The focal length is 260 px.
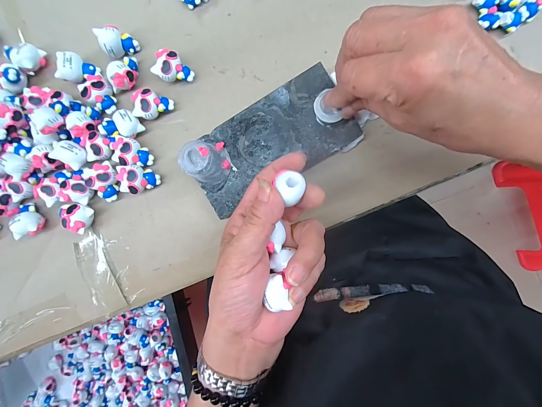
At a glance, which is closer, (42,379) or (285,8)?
(285,8)

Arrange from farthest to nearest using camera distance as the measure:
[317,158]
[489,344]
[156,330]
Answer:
[156,330] → [317,158] → [489,344]

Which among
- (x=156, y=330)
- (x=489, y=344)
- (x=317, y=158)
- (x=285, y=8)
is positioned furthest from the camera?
(x=156, y=330)

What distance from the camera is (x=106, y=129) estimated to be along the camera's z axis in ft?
0.761

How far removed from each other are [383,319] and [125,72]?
0.977 feet

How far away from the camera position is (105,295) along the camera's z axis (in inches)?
10.10

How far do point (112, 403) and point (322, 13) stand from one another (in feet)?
2.292

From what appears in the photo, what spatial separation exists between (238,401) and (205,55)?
30.5cm

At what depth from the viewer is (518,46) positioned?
23.6 cm

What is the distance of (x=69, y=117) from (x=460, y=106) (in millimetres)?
299

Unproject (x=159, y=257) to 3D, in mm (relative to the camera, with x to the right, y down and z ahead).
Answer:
(-109, 53, 253)

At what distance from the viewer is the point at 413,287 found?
233 millimetres

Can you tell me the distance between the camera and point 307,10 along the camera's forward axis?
0.251 m

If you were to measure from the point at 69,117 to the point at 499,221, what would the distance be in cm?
120.2

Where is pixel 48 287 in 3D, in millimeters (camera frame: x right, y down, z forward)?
(-222, 83, 258)

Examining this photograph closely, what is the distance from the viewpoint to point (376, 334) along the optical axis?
182 millimetres

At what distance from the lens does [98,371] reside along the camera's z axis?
47.4cm

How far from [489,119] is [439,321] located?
128 millimetres

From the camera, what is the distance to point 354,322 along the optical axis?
193 mm

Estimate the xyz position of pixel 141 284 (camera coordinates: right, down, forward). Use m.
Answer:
(-0.128, 0.080, 0.258)

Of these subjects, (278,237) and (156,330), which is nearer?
(278,237)

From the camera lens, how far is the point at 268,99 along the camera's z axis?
23.0 cm
